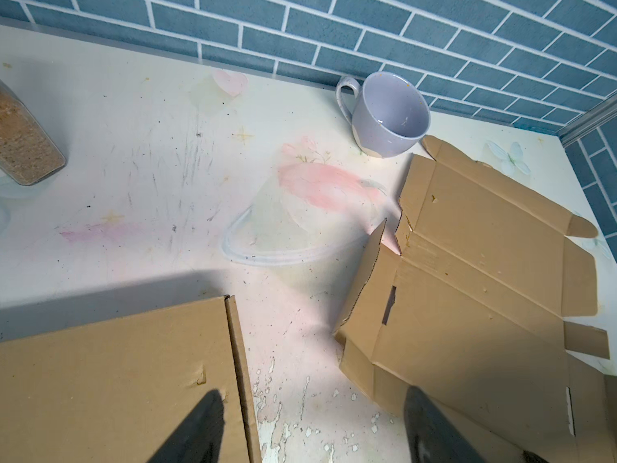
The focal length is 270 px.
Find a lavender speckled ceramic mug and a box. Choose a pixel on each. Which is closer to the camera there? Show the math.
Lavender speckled ceramic mug: pixel (393, 116), depth ≈ 47.3 cm
Box: pixel (453, 324), depth ≈ 40.0 cm
Compare the depths: 40.0 < 47.3
Answer: box
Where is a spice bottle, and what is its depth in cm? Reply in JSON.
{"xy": [3, 120], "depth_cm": 23.9}
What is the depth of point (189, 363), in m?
0.25
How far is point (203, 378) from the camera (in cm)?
24.5
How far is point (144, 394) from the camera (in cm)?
22.8
